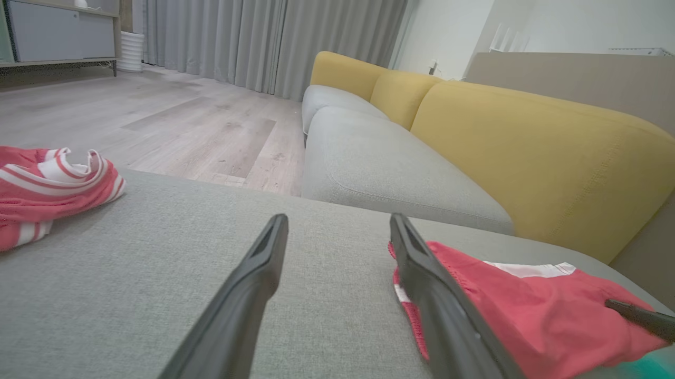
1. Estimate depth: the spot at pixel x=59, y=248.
21.7 centimeters
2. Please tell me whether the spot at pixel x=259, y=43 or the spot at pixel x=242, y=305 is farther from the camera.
the spot at pixel x=259, y=43
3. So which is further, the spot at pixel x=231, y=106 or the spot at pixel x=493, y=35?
the spot at pixel x=231, y=106
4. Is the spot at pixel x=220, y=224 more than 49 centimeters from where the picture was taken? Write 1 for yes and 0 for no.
0
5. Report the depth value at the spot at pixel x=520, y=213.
75.5 centimeters
